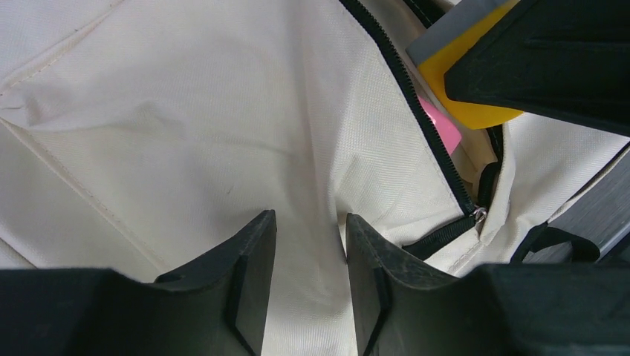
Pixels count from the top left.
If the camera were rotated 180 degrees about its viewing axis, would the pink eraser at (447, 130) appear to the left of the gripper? yes
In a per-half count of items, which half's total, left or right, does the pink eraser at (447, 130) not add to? left
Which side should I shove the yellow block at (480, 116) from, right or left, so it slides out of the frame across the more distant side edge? right
